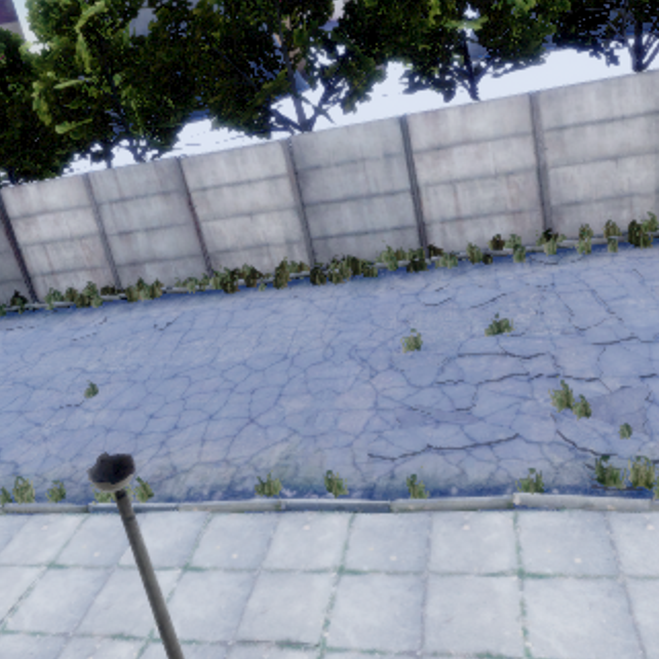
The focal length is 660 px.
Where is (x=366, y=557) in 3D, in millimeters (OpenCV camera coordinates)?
(407, 2604, 8194)

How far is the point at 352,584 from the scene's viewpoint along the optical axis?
7.88m

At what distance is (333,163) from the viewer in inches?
646

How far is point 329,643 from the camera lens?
7.24 meters

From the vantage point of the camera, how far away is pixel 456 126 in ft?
50.6

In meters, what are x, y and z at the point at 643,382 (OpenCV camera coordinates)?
(4.69, 0.72, 10.29)

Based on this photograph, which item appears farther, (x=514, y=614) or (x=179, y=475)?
(x=179, y=475)

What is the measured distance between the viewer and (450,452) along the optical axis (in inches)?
380

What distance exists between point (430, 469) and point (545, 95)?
31.9 ft

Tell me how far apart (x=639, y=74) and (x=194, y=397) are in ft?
38.7

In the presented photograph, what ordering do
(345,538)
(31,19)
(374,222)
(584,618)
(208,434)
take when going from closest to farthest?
(584,618)
(345,538)
(208,434)
(374,222)
(31,19)

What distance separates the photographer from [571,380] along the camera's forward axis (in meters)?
10.7

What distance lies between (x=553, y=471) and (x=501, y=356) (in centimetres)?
320

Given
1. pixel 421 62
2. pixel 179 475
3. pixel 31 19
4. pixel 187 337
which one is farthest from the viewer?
pixel 31 19

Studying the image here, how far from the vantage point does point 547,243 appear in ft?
51.0

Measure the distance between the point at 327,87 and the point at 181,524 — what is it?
41.3 feet

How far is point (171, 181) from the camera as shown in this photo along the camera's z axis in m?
17.5

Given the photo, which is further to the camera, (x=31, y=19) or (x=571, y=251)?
(x=31, y=19)

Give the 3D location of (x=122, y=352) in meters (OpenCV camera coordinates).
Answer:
(-4.88, 0.44, 15.36)

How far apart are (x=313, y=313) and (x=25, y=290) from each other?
33.8 ft

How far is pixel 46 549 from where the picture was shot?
9436mm

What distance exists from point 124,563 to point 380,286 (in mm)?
9048

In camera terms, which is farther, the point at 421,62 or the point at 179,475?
the point at 421,62
